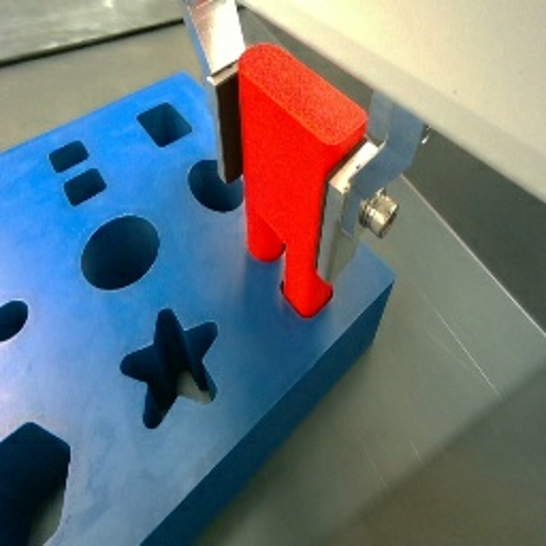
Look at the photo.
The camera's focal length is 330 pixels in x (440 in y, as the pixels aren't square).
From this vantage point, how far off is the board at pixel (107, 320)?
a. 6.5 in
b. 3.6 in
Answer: a. 6.5 in
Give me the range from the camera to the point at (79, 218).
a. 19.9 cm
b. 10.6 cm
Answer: a. 19.9 cm
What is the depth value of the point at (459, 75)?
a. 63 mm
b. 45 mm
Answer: a. 63 mm
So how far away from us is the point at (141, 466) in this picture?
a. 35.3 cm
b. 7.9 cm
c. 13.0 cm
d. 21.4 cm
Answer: c. 13.0 cm
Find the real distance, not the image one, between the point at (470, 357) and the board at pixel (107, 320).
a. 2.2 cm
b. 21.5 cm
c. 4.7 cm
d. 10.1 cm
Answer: b. 21.5 cm
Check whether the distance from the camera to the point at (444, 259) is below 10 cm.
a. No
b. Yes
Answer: a. No
